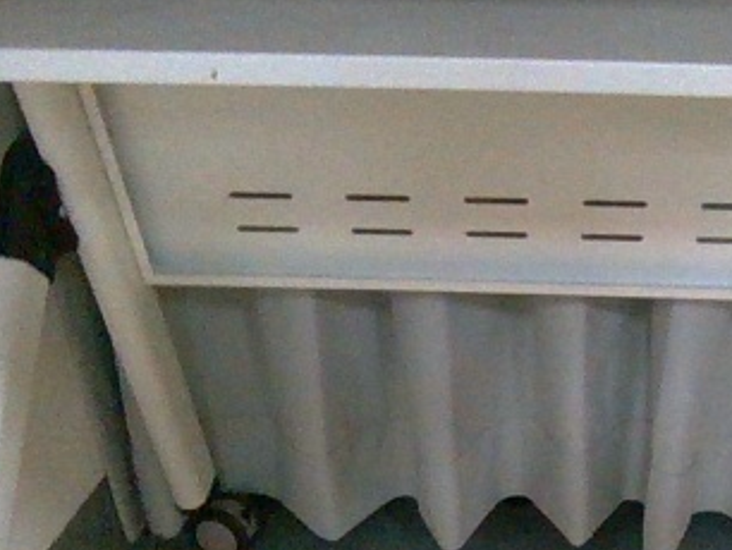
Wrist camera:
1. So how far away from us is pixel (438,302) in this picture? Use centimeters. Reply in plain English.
Pixel (438,302) appears at a camera distance of 79.5 centimetres.
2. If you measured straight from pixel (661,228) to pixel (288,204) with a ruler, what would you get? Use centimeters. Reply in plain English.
The vector from pixel (661,228) to pixel (288,204) has a length of 28.3 centimetres.
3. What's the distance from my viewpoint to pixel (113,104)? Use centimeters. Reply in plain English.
The camera's distance to pixel (113,104) comes out to 70.7 centimetres.
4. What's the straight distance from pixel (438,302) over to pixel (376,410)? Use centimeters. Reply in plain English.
In the real scene, pixel (438,302) and pixel (376,410) are separated by 18.6 centimetres, point to point.
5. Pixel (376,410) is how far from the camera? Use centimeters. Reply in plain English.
Looking through the camera, pixel (376,410) is about 93.7 centimetres away.
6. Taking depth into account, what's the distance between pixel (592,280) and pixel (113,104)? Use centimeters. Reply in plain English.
From pixel (592,280) to pixel (113,104) it is 36.7 centimetres.
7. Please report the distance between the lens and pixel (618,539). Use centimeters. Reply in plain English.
Relative to the camera, pixel (618,539) sits at a depth of 91.3 centimetres.
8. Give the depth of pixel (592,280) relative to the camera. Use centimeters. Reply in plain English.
The range from the camera to pixel (592,280) is 74.1 centimetres.
